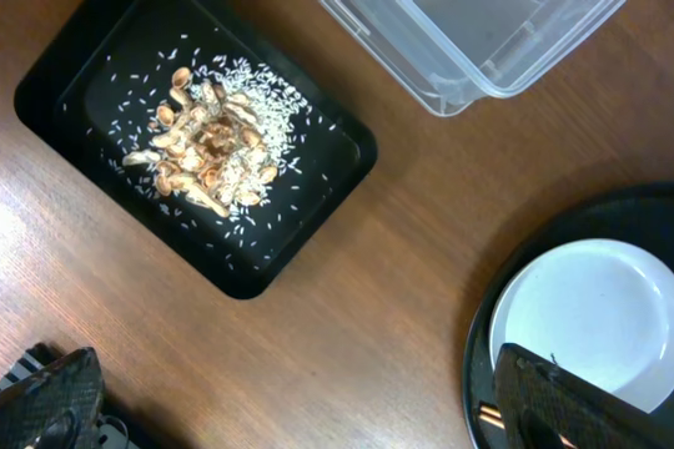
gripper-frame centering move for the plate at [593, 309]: right by 27.9 centimeters, down by 17.0 centimeters
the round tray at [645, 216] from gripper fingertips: 43.1 centimeters
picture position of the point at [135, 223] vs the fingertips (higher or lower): higher
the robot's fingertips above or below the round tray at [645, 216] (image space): below
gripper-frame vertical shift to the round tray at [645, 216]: down by 8.6 centimeters
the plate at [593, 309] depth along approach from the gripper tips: 24.0 centimeters
